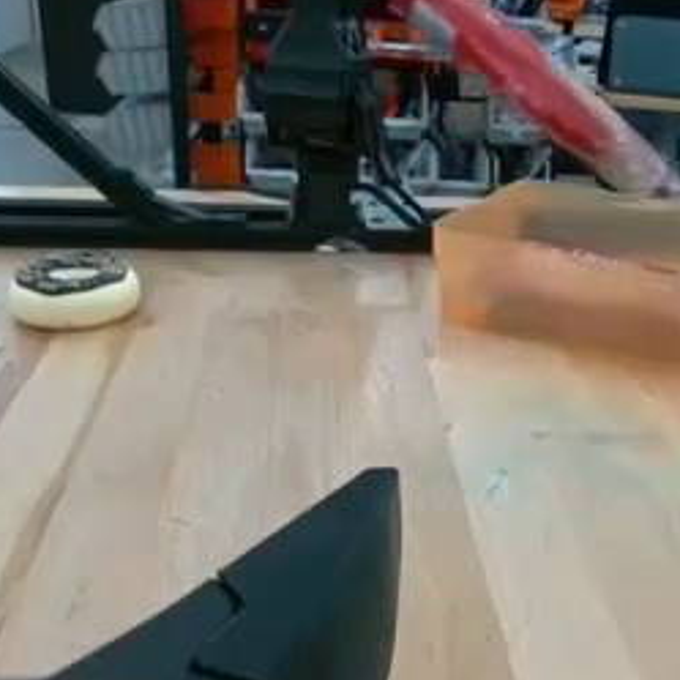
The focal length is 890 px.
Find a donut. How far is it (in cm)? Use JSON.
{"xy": [72, 290], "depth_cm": 58.2}
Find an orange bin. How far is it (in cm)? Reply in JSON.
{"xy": [588, 268], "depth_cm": 57.0}
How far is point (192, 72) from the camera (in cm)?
264.1
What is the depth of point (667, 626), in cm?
36.1
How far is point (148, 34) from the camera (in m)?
2.68
